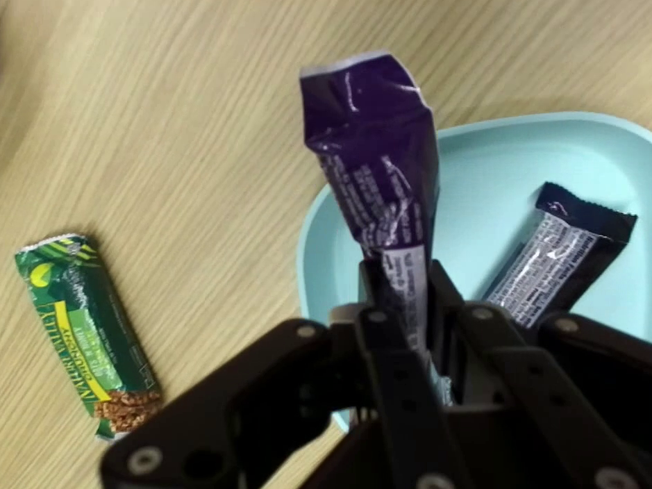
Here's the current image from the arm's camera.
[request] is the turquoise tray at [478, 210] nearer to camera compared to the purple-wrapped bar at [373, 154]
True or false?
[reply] False.
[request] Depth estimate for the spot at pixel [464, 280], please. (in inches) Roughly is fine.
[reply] The spot at pixel [464, 280] appears at a camera distance of 11 inches.
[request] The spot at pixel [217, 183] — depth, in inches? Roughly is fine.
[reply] The z-distance from the camera to the spot at pixel [217, 183] is 11 inches.
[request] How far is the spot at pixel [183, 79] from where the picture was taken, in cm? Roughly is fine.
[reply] The spot at pixel [183, 79] sits 26 centimetres from the camera.
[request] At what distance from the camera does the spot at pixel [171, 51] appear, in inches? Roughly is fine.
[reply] The camera is separated from the spot at pixel [171, 51] by 10 inches.
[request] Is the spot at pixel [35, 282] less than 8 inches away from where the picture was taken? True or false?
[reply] False.
